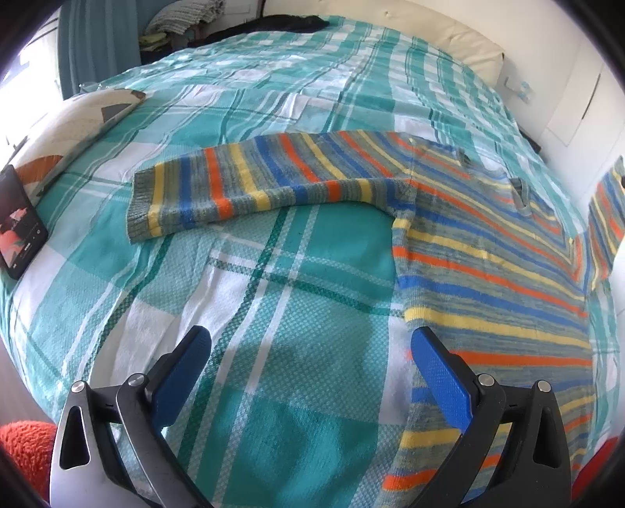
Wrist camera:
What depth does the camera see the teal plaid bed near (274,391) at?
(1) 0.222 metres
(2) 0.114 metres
2
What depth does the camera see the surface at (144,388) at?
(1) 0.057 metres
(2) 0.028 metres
1
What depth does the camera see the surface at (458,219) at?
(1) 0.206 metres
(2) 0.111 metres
1
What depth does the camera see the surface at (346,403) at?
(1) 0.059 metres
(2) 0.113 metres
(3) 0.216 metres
2
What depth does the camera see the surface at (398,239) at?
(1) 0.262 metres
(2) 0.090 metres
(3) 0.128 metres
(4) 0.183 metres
4
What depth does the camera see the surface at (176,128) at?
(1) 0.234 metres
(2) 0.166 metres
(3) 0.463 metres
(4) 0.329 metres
1
